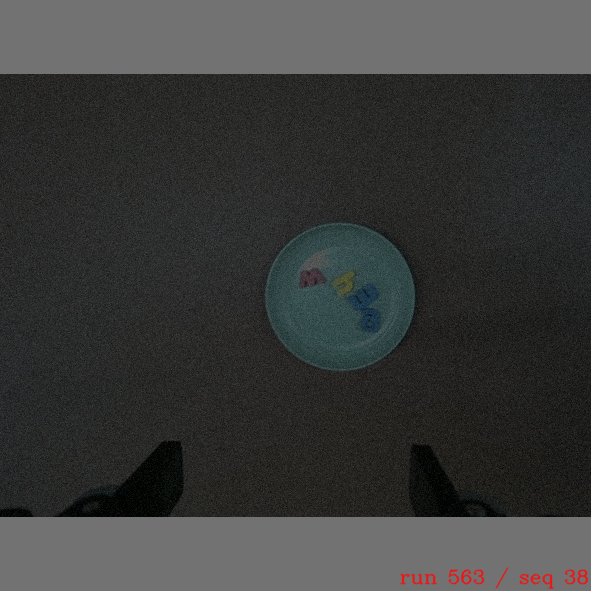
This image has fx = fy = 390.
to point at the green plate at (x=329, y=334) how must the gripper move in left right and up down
Right 21 millimetres; up 4 millimetres
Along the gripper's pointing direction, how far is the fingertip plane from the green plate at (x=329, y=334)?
386 millimetres
